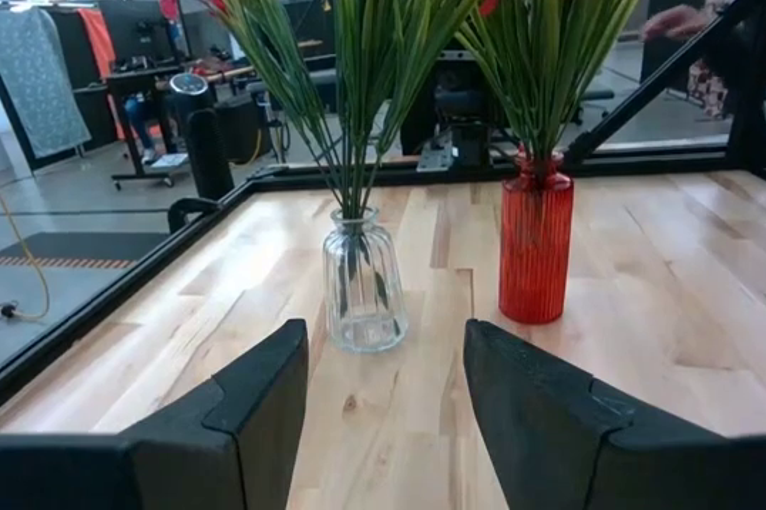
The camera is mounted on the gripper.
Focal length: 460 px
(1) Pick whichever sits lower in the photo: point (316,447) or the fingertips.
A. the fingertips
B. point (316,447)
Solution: B
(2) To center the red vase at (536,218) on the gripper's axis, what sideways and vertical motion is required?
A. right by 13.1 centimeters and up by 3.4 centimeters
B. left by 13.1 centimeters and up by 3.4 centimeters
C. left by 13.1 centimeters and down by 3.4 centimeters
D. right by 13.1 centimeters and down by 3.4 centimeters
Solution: D
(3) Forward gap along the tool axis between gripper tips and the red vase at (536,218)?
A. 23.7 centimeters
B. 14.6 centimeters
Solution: A
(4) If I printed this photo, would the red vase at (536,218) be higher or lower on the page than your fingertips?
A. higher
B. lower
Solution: A
